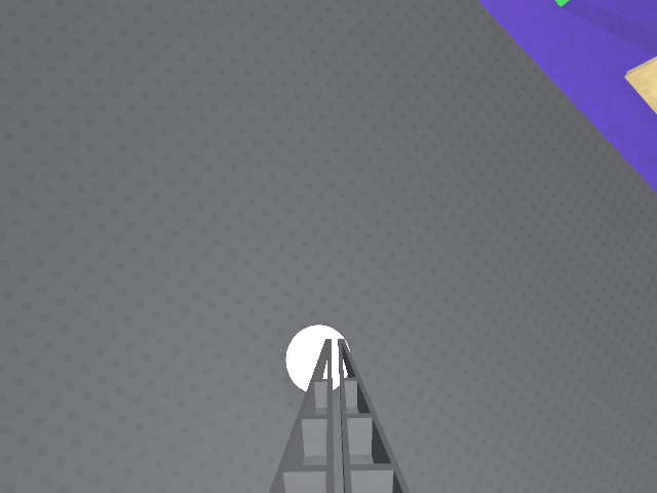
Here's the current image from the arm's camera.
The image puts the spot at pixel (558,121) at a depth of 28 centimeters.
The vector from the ball at (309,352) to the spot at pixel (514,255) has a length of 19 centimeters.
The distance between the lens and the spot at pixel (643,419) is 28 centimeters.
The estimated depth of the ball at (309,352) from the camera is 18 centimeters.
Between the spot at pixel (514,255) and the spot at pixel (219,211), the one that comes first in depth is the spot at pixel (219,211).
Depth-wise, of the spot at pixel (484,447) and the spot at pixel (95,174), the nearer is the spot at pixel (95,174).
In this image, the depth of the spot at pixel (566,351) is roughly 27 centimeters.
Measured in 3D, the distance from the spot at pixel (219,211) to the spot at pixel (566,351) is 30 centimeters.
